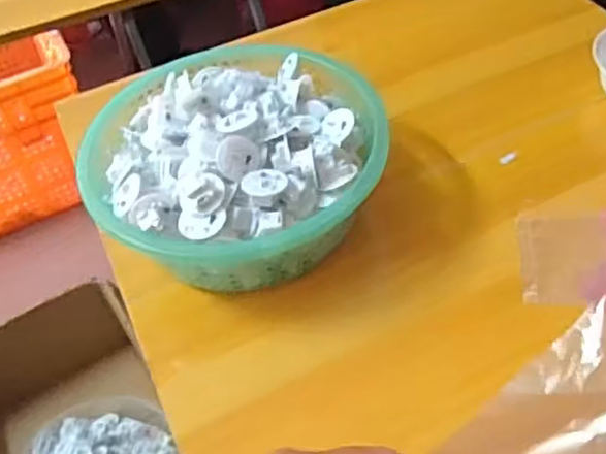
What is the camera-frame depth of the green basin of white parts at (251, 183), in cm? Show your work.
Opposite edges: (75, 167), (386, 167)
Real span across the view ≈ 25.7 cm
Apparent span = 386 - 75 = 311 px
Focal length ≈ 700 px
Depth = focal length · real span / apparent span = 700 · 25.7 / 311 = 57.8 cm
